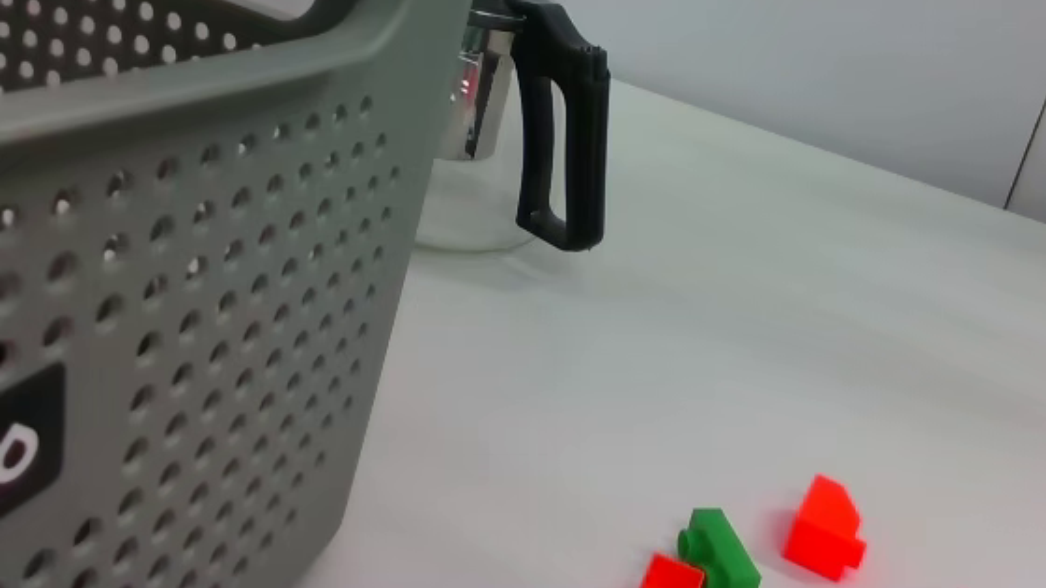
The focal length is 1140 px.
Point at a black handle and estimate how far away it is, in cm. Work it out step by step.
Location: (550, 51)
Edge pixels: (559, 5), (565, 248)
Span in the image = √((565 − 559)² + (248 − 5)²) = 243 px
Actual span ≈ 10.6 cm
Depth = focal length × actual span / span in the image = 1140 × 10.6 / 243 = 49.7 cm
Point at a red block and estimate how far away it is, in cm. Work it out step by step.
Location: (824, 546)
Edge pixels: (813, 570), (849, 495)
Span in the image = √((849 − 813)² + (570 − 495)²) = 83 px
Actual span ≈ 2.7 cm
Depth = focal length × actual span / span in the image = 1140 × 2.7 / 83 = 37.1 cm
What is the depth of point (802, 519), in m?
0.359
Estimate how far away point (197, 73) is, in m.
0.174
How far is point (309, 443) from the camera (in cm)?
27.0
